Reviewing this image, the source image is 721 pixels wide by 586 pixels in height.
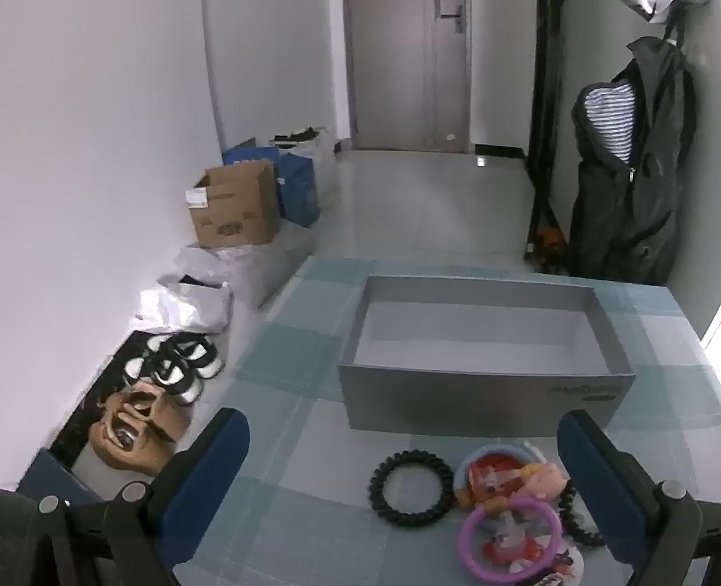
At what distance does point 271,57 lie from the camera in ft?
4.717

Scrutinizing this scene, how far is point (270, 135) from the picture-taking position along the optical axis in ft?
5.266

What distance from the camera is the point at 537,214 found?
3.387ft

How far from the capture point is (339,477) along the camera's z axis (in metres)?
0.206

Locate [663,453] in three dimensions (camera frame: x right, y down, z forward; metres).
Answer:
(0.213, 0.113, 0.171)

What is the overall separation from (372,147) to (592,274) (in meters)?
2.235

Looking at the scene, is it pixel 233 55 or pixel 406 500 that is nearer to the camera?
pixel 406 500

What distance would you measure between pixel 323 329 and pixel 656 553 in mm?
299

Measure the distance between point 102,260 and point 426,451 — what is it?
0.976m

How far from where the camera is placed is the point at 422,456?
0.674 ft

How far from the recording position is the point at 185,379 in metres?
0.760

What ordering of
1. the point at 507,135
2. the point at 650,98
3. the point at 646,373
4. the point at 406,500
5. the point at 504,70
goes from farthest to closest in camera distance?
the point at 507,135
the point at 504,70
the point at 650,98
the point at 646,373
the point at 406,500

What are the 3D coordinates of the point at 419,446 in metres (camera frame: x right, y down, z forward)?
(0.037, 0.100, 0.219)

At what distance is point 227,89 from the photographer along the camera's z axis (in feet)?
3.977

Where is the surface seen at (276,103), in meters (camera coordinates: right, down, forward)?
(-0.434, -0.932, 1.585)

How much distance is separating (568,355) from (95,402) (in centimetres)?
102.2

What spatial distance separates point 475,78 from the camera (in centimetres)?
198.9

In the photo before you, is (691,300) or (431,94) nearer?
(691,300)

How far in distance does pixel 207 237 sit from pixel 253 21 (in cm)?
102.9

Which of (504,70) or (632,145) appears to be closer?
(632,145)

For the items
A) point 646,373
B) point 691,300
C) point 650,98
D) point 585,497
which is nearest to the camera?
point 585,497

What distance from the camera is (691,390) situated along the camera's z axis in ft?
0.670

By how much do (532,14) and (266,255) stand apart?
218.0 centimetres
